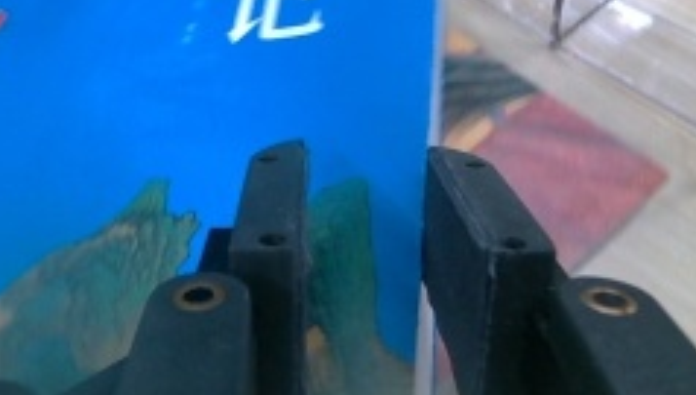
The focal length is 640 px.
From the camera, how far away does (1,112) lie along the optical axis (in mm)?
169

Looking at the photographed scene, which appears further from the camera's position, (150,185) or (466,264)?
(150,185)

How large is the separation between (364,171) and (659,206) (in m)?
0.143

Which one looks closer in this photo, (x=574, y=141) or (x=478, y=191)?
(x=478, y=191)

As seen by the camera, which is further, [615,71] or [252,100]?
[615,71]

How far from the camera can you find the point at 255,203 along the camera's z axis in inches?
3.35

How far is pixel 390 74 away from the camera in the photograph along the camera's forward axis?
0.143 m

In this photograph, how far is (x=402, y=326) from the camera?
0.322ft

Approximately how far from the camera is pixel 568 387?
0.221 feet

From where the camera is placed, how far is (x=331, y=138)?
134mm

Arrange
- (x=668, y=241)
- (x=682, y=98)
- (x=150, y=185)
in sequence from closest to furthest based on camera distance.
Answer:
(x=150, y=185) < (x=668, y=241) < (x=682, y=98)

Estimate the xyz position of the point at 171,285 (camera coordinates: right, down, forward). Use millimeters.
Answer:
(-20, 10, 71)

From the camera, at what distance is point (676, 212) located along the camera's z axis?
221 mm

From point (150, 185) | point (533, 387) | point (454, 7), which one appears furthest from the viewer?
point (454, 7)

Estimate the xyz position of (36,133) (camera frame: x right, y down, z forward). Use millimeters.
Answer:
(-83, -17, 163)

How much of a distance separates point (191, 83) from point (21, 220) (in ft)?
0.173

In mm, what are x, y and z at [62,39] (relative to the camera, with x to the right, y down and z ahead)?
(-84, -47, 180)

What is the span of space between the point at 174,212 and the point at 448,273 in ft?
0.216

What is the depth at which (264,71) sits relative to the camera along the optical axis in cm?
15.8

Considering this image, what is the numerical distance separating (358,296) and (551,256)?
0.118 ft

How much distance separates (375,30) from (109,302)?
88 mm

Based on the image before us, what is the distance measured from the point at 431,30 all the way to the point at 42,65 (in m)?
0.111

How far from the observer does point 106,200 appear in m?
0.141
